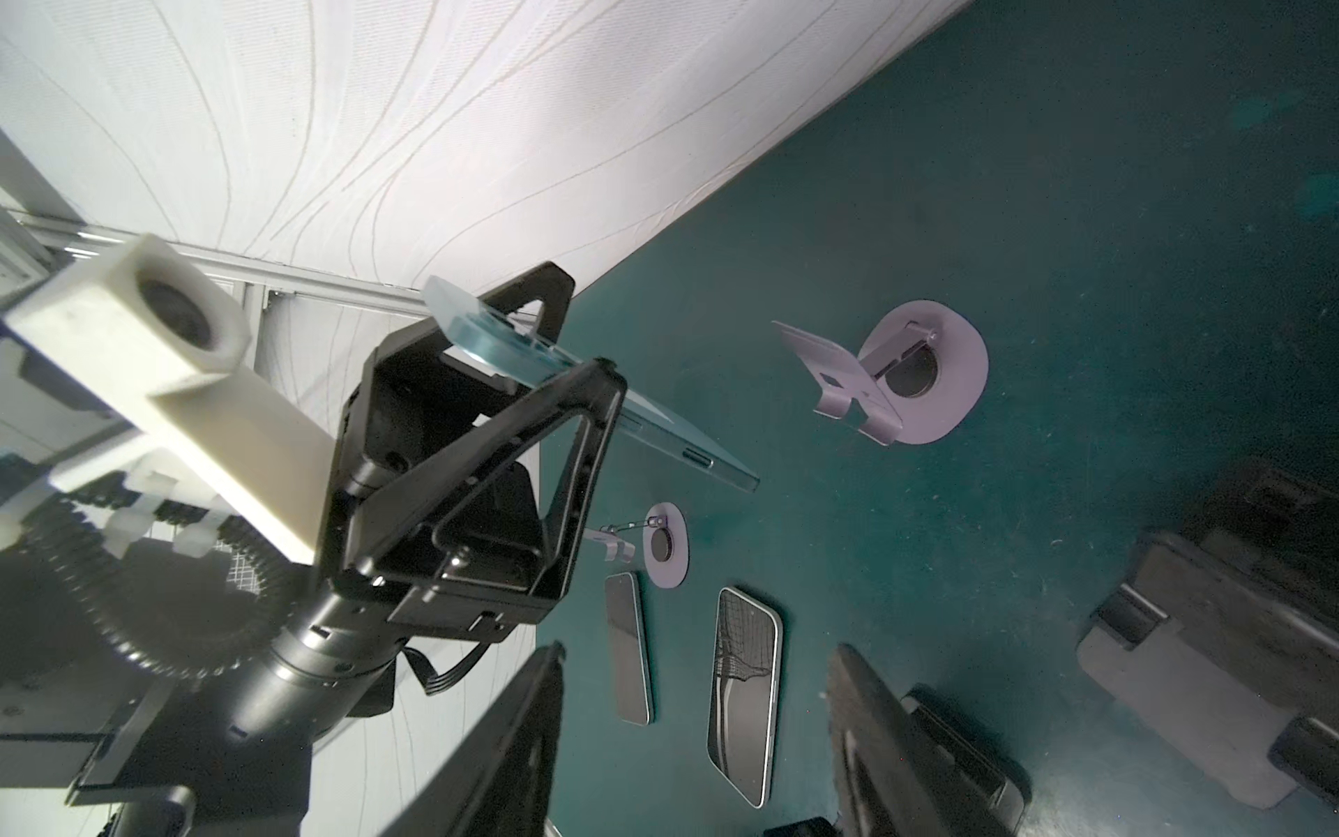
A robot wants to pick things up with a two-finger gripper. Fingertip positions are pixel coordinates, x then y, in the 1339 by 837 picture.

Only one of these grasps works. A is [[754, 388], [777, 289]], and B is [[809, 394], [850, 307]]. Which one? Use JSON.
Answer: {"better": "B", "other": "misses"}

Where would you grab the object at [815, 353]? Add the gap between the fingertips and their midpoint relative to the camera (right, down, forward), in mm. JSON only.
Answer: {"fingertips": [[782, 349], [904, 375]], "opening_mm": 78, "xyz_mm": [77, -21, 254]}

